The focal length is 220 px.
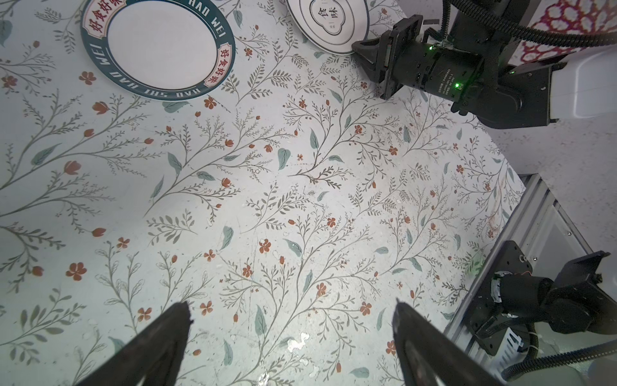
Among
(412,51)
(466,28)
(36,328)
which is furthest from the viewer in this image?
(412,51)

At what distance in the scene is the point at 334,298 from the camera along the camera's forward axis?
0.972 feet

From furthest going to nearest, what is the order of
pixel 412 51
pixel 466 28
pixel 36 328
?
pixel 412 51, pixel 466 28, pixel 36 328

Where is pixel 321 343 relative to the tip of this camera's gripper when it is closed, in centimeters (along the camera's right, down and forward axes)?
(4.2, 13.4, 18.4)

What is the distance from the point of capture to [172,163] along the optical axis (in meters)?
0.27

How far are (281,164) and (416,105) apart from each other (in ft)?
1.04

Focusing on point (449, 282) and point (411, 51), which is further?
point (449, 282)

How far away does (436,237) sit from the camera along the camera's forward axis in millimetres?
374

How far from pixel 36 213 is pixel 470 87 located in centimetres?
51.3

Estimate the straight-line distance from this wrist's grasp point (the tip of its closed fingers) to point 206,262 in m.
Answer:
0.20

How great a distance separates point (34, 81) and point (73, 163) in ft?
0.34

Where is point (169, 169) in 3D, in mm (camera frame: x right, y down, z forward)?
(-150, -26, 269)

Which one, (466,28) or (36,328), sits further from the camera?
(466,28)

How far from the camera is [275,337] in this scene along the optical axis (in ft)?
0.87

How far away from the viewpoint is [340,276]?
30.6 centimetres

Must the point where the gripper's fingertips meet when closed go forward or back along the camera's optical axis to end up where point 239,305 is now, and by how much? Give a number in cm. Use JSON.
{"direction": "forward", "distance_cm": 16.6}

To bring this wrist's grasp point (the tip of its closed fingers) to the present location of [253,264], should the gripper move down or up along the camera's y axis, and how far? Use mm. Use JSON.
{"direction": "down", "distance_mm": 36}

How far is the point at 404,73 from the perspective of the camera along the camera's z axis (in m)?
0.33

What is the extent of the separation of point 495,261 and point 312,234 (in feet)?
1.20

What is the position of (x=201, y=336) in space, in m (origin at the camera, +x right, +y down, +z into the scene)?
(-0.099, 0.153, 0.242)

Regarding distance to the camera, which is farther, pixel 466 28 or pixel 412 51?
pixel 412 51

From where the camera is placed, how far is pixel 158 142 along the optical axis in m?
0.27

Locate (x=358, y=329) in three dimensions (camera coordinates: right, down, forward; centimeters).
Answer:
(9.5, 17.9, 29.7)

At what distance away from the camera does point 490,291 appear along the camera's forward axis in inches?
14.46

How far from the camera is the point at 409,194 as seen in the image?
0.38m

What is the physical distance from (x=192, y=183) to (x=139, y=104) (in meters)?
0.12

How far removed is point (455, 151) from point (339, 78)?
0.916 ft
